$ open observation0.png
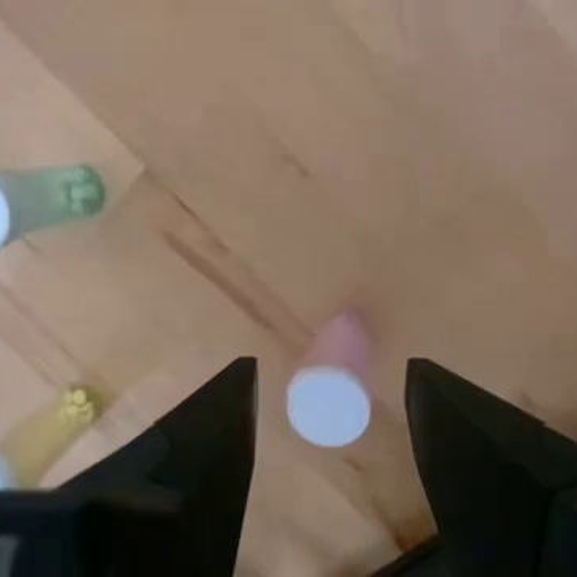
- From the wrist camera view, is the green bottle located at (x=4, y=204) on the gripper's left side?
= Yes.
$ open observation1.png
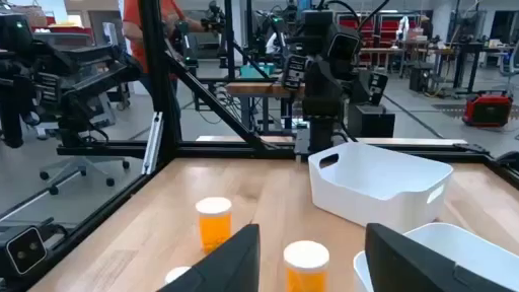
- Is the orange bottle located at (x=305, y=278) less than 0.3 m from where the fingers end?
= Yes.
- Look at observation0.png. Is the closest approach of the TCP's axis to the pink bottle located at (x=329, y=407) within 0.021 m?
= No.
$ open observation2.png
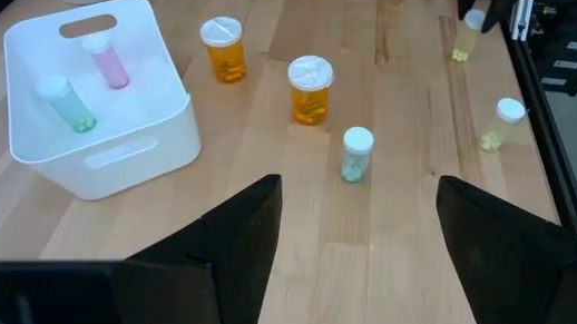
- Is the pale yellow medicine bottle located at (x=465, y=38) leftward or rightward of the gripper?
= right
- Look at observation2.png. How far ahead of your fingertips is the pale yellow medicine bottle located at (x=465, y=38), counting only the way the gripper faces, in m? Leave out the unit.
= 0.387
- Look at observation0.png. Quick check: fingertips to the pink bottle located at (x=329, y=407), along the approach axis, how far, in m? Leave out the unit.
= 0.045
